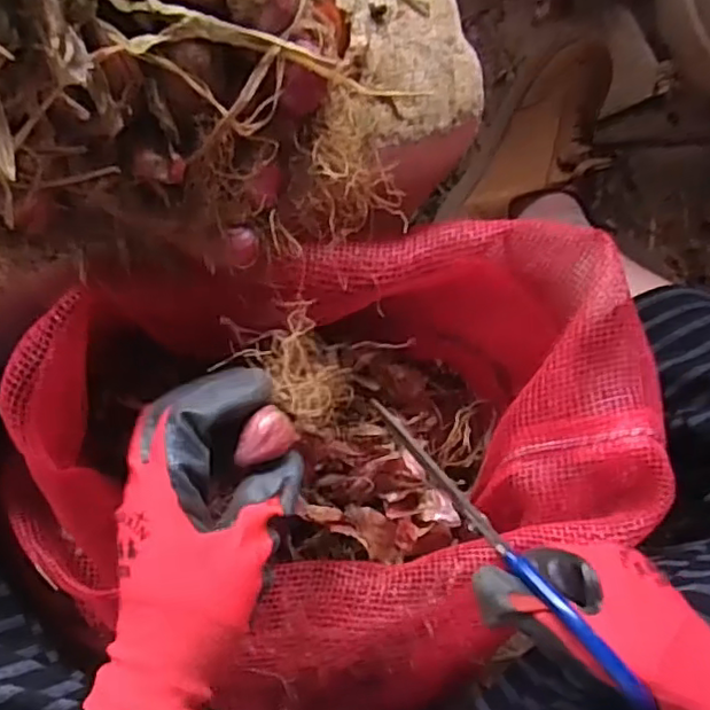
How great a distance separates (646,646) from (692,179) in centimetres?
61.6

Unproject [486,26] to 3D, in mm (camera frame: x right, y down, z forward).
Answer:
(132, -319, 776)

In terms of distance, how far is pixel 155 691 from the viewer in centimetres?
27.3

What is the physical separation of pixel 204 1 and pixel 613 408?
292 millimetres

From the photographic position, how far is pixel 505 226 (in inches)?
17.17

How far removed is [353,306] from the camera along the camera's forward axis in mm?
423

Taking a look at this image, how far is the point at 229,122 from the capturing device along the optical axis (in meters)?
0.313

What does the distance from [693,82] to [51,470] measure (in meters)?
0.796

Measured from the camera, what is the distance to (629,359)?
42.4 centimetres

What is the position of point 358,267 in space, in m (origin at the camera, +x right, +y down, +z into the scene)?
(0.001, -0.045, 0.419)

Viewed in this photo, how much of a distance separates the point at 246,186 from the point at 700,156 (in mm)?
639

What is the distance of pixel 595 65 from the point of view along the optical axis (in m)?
0.709

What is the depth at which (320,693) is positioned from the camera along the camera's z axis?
0.408m

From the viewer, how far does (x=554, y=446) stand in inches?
16.70

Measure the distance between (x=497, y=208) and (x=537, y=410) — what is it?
0.920 feet

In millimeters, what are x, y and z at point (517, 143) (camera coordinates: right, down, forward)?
(148, -182, 683)

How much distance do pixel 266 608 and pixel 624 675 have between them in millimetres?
203

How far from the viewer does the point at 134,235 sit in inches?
13.67
